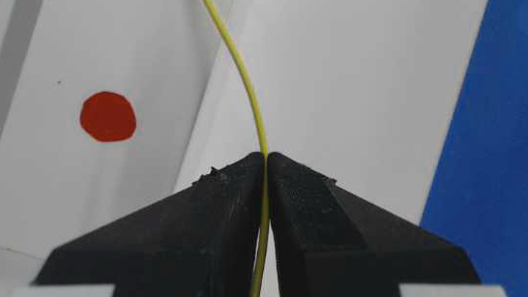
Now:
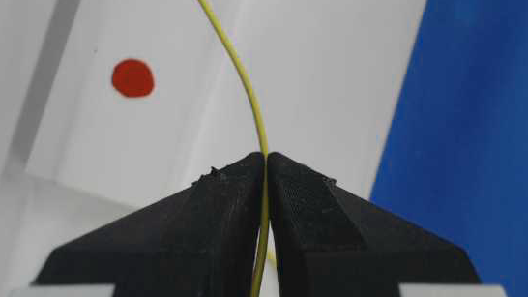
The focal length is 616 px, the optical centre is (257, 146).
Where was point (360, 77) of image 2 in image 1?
[399, 106]
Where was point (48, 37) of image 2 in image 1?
[3, 57]
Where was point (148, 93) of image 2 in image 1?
[128, 136]
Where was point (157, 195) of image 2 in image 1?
hidden
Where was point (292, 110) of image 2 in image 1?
[313, 148]
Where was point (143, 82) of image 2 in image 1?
[121, 122]
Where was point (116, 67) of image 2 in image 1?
[86, 102]
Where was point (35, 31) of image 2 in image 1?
out of view
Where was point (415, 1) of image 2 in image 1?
[471, 7]
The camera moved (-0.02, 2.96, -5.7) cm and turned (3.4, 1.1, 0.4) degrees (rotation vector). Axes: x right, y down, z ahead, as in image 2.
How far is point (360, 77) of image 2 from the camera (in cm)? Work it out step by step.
Same point in image 1: (399, 106)
Lens distortion: small
Without the rotation = (399, 106) rotated by (-3.4, -1.1, -0.4) degrees = (386, 142)
Disparity in y = 142 - 77 = 65 px
Pixels from centre = 142 - 146 = -4 px
Depth = (focal length * move down - pixels from centre * move ahead) / disparity = (616 * 2.96 - (-4) * (-5.7)) / 65 = (1823.36 - 22.8) / 65 = 1800.56 / 65 = 27.7 cm
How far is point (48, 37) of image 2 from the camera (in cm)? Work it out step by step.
Same point in image 1: (3, 57)
Lens distortion: small
Without the rotation = (3, 57) rotated by (-3.4, -1.1, -0.4) degrees = (-10, 95)
Disparity in x = -10 - 48 = -58 px
Pixels from centre = -10 - 257 = -267 px
Depth = (focal length * move right - pixels from centre * move ahead) / disparity = (616 * (-0.02) - (-267) * (-5.7)) / (-58) = (-12.32 - 1521.9) / (-58) = -1534.22 / (-58) = 26.5 cm
